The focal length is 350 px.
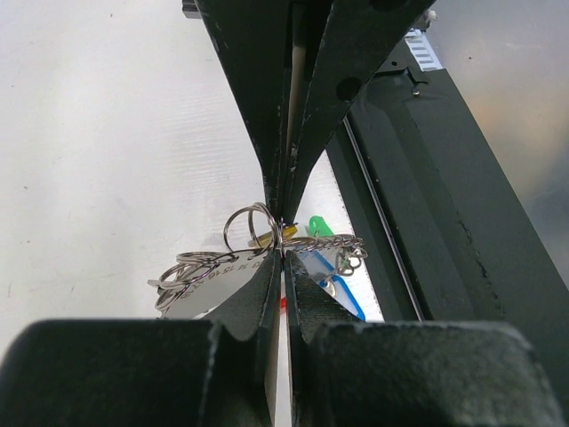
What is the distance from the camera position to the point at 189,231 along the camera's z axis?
282 mm

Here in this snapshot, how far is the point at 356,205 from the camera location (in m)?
0.31

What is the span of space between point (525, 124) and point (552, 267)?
15.9 cm

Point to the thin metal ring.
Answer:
[251,228]

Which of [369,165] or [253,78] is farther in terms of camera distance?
[369,165]

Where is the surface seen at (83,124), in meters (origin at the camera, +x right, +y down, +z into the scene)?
(-0.183, -0.085, 0.311)

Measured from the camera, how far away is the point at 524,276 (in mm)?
294

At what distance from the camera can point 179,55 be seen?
1.167 ft

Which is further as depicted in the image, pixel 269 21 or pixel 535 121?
pixel 535 121

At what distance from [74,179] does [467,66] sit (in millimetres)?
422

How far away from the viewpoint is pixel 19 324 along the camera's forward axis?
242mm

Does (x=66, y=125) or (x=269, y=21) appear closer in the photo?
(x=269, y=21)

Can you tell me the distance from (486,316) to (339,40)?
10.65 inches

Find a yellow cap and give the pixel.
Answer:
(264,238)

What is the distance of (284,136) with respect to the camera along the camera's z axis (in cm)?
12.0

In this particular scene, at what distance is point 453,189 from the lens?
32.3cm

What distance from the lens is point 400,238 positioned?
300 millimetres

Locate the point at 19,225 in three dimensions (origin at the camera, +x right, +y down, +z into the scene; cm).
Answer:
(-20.8, 0.5, 26.9)

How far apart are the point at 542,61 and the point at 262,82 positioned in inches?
18.21
